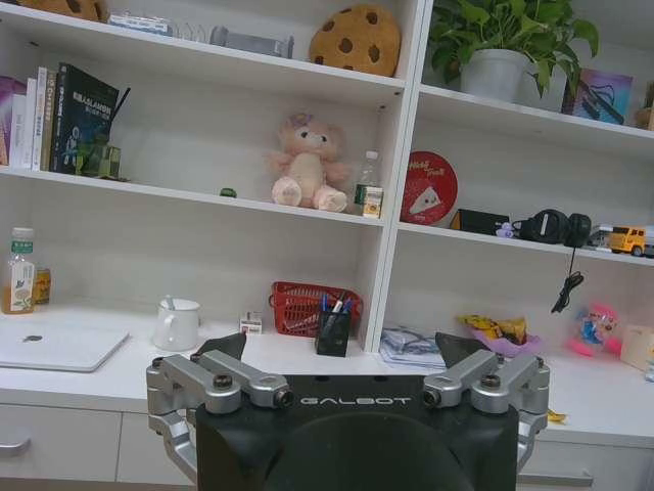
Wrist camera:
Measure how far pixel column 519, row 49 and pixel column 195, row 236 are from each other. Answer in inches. 40.2 in.
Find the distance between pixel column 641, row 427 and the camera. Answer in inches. 31.9 in.
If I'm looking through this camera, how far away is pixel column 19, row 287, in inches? 36.9 in.
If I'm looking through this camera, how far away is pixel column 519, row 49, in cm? 101.8 cm.
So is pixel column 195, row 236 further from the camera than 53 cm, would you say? Yes.
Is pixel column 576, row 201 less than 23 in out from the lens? No.
